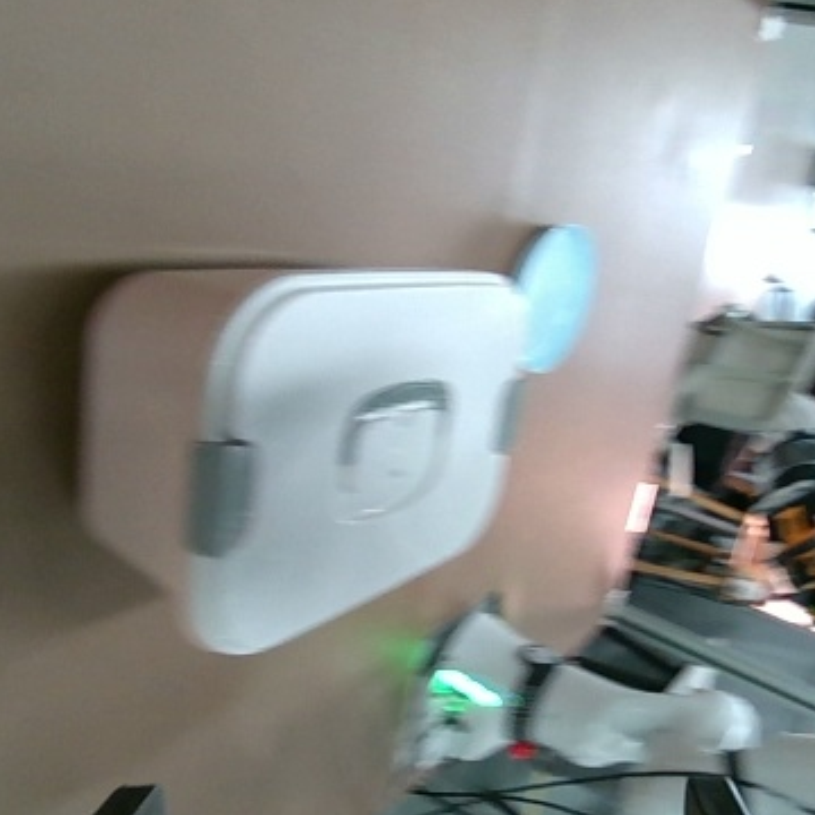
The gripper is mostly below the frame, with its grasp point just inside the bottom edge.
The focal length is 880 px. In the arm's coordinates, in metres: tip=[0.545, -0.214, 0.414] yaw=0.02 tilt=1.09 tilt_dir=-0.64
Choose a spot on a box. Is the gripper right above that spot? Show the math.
Box: pixel (333, 449)
Where the gripper would land: left of the image
Gap right in the image ≈ 0.241 m
Gap up in the image ≈ -0.173 m
Image right, in the arm's axes = (cos(yaw), sin(yaw)) = (cos(0.02), sin(0.02)) = (1.000, 0.020)
Image up, in the arm's axes = (-sin(yaw), cos(yaw)) = (-0.020, 1.000)
Move = gap right · image right + gap up · image up = 0.241 · (1.000, 0.020) + (-0.173) · (-0.020, 1.000) = (0.244, -0.168) m
New position = tip + move = (0.545, -0.214) + (0.244, -0.168) = (0.789, -0.382) m
Distance to move = √(0.244² + (-0.168)²) = 0.296 m
Lined up (within 0.02 m)? 0.296 ≥ 0.02, so no
